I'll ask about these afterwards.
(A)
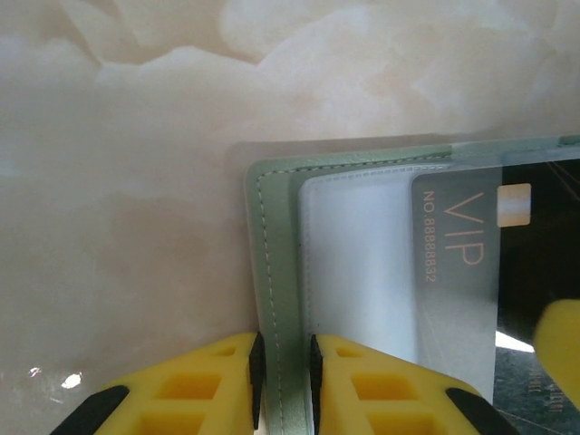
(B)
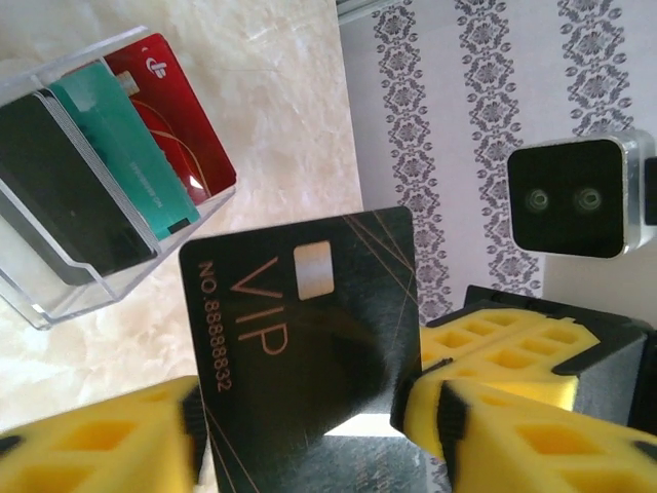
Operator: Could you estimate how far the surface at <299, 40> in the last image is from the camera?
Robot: The camera's distance to the surface at <299, 40> in the last image comes out to 50.8 cm.
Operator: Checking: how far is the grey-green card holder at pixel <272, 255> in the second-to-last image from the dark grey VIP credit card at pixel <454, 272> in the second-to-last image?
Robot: The 3D distance between the grey-green card holder at pixel <272, 255> in the second-to-last image and the dark grey VIP credit card at pixel <454, 272> in the second-to-last image comes to 5.1 cm.
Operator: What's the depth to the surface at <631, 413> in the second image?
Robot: The surface at <631, 413> in the second image appears at a camera distance of 12.2 cm.
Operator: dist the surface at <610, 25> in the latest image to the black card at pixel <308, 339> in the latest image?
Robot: The distance of the surface at <610, 25> in the latest image from the black card at pixel <308, 339> in the latest image is about 68.0 cm.
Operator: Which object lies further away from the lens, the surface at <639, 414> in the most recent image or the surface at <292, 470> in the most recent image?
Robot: From the camera's viewpoint, the farther of the surface at <639, 414> in the most recent image and the surface at <292, 470> in the most recent image is the surface at <639, 414> in the most recent image.
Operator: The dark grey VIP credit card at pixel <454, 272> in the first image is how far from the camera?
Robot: The dark grey VIP credit card at pixel <454, 272> in the first image is at a depth of 9.8 cm.
